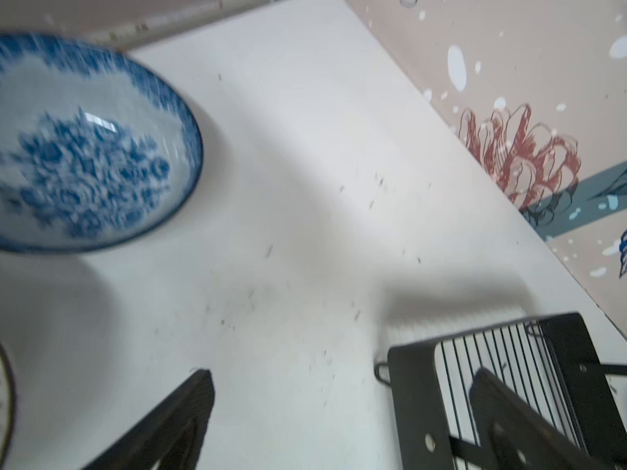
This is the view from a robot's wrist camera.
In a vertically flipped version of this photo, is the dish rack at (539, 358) on the left or right?
Right

From the viewpoint of someone looking back toward the camera, is the blue geometric bowl at (84, 147) on their left or right?
Right

If this photo were flipped vertically, which side would the blue geometric bowl at (84, 147) be on, left or right?
Left

